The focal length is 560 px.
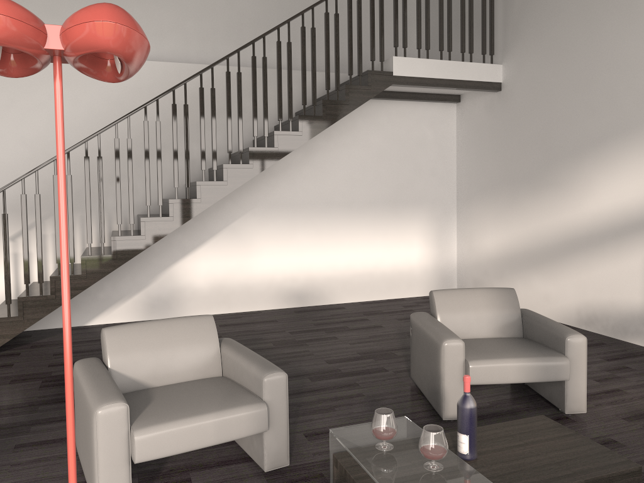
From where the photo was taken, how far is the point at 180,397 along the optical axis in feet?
9.36

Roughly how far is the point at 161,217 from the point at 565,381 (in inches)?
153

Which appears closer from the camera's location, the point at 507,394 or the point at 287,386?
the point at 287,386

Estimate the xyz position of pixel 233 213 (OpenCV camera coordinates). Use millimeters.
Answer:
(-1079, -78, 6806)

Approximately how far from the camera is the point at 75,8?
703 cm

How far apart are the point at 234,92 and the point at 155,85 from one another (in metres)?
0.92

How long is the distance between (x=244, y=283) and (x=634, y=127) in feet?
14.8

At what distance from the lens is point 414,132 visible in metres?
7.61

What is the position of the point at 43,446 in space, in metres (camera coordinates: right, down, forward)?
(-1.62, 1.32, 3.23)

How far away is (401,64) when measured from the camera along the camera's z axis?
6.40m

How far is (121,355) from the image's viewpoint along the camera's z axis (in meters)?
3.06

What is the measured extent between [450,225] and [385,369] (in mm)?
3727

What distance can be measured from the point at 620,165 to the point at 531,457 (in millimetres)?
3737

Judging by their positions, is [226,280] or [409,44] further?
[409,44]

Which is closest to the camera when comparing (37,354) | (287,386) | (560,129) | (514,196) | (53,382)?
(287,386)

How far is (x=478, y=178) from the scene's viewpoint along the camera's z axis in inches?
290

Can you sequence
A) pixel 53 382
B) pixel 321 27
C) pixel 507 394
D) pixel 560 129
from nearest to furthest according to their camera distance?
pixel 507 394 < pixel 53 382 < pixel 560 129 < pixel 321 27

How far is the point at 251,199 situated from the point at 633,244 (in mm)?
4160

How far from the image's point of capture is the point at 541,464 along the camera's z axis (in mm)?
2427

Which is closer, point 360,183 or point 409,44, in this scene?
point 360,183

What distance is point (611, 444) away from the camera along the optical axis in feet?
10.4

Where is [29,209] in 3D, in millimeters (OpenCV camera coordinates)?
(-3168, -117, 6043)

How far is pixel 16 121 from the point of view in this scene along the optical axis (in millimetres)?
5968
